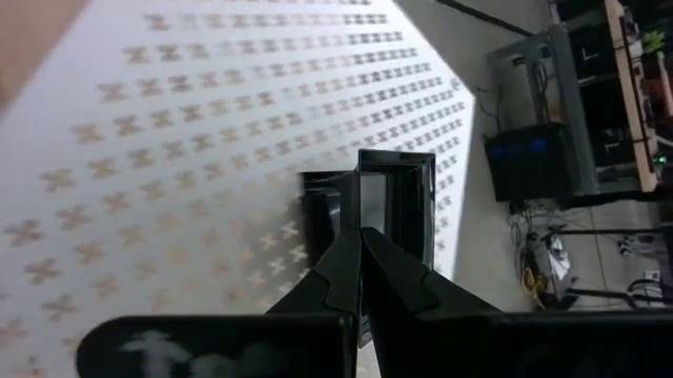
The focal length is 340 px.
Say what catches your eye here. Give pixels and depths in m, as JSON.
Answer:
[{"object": "small square black plate", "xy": [394, 205], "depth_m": 0.147}]

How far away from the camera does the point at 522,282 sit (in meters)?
2.772

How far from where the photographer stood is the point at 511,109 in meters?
2.831

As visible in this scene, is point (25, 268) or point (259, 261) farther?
point (259, 261)

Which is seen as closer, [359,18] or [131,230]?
[131,230]

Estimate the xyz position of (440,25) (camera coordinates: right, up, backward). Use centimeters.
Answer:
(73.3, 115.0, -238.0)

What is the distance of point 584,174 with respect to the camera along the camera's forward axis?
7.600 ft

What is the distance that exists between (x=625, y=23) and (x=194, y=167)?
302.2 cm

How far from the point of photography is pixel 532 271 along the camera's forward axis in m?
2.918

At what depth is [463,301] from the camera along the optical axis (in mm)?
63

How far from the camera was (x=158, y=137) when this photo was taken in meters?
0.118

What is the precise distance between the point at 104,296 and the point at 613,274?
4.522m

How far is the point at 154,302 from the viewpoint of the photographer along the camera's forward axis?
4.35 inches

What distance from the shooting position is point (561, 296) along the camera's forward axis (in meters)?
2.871

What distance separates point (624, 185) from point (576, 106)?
62.3cm

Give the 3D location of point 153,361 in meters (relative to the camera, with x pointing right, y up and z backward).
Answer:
(-0.018, -0.017, -0.034)

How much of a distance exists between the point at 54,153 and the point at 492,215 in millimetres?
2762

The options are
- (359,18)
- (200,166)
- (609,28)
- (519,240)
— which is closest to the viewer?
(200,166)
